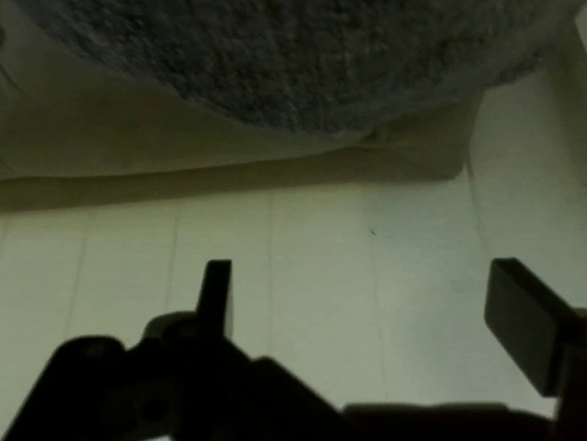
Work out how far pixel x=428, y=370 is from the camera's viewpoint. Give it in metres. I'd estimate 0.412 m.
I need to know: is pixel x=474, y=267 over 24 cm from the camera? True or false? True.
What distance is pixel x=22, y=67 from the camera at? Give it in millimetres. 362 mm or so.
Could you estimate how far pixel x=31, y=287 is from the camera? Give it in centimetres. Looks like 48.4 cm.
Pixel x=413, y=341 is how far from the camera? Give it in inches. 16.7 in, roughly.
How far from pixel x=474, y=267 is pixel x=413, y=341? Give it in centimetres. Straight line: 7.7 cm.
